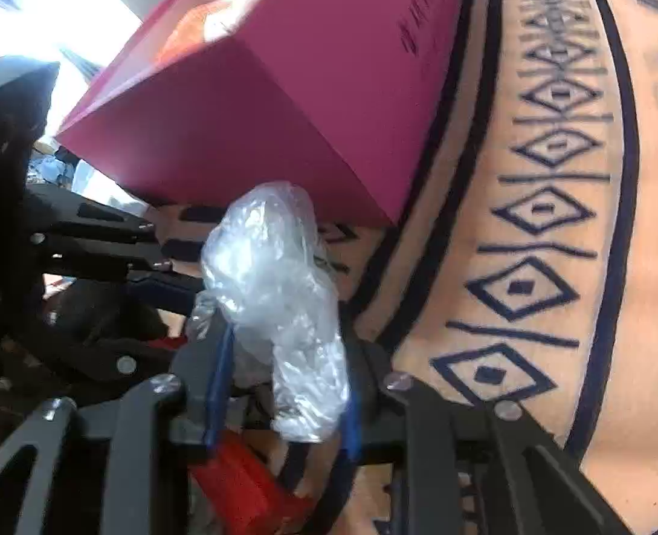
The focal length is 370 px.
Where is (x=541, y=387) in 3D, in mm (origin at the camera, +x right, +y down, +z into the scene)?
(67, 39, 99)

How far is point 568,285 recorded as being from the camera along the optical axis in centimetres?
10.7

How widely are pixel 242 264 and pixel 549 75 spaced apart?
0.165m

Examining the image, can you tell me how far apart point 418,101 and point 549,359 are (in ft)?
0.405

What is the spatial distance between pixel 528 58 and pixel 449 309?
0.447 ft

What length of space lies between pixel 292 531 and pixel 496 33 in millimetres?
263

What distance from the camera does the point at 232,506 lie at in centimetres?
10.4

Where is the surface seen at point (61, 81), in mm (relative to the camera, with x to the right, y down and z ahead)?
(-1739, -1190, 1744)

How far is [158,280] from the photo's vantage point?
0.474ft

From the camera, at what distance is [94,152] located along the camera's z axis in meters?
0.229

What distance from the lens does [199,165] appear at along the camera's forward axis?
0.566ft

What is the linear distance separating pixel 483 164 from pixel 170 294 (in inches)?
5.62

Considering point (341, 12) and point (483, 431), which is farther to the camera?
point (341, 12)

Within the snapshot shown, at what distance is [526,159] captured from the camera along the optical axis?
0.438ft

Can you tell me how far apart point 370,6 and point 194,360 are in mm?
139

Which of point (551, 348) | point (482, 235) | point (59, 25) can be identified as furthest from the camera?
point (59, 25)

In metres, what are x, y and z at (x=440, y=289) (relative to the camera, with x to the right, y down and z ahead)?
(0.042, 0.009, 0.134)

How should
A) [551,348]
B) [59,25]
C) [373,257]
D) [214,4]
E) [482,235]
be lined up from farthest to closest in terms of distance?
[59,25], [214,4], [373,257], [482,235], [551,348]

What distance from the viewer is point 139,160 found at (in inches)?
7.97

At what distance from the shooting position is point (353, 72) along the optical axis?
0.116 metres

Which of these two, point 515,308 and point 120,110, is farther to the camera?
point 120,110

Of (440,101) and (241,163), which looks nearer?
(241,163)

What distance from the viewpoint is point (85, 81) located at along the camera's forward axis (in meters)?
1.866
